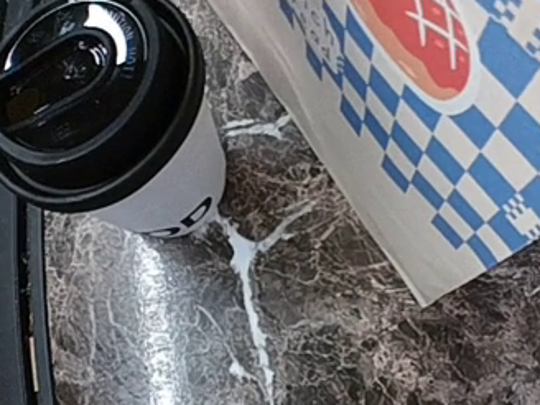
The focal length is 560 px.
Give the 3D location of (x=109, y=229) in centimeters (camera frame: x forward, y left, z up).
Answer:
(29.5, 8.6, -1.3)

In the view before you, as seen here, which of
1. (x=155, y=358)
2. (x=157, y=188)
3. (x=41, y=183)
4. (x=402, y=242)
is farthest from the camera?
(x=155, y=358)

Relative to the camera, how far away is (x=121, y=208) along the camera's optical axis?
0.678 ft

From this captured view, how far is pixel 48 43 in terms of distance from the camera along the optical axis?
0.186 m

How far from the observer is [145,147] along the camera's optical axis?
0.604 ft

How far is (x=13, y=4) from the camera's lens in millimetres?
354

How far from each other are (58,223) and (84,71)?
141 millimetres

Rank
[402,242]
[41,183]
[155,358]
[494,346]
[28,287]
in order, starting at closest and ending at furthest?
[41,183], [402,242], [494,346], [155,358], [28,287]

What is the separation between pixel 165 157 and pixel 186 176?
1.28 inches

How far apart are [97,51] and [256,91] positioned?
5.24 inches

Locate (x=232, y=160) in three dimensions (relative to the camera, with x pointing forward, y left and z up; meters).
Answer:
(0.296, 0.019, 0.022)

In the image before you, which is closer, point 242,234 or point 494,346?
point 494,346

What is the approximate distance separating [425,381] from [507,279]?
2.56 inches

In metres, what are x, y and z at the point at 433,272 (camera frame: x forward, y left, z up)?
(0.209, -0.063, -0.027)

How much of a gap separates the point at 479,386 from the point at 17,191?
0.218 metres

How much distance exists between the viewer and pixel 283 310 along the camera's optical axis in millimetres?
270

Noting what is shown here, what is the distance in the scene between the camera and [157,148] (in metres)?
0.185

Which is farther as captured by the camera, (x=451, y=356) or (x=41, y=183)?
(x=451, y=356)

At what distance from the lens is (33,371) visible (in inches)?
11.24

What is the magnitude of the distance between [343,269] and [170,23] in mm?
143

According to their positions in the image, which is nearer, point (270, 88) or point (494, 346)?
point (494, 346)

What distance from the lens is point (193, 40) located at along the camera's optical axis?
0.627 ft

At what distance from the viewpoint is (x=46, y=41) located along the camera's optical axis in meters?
0.188
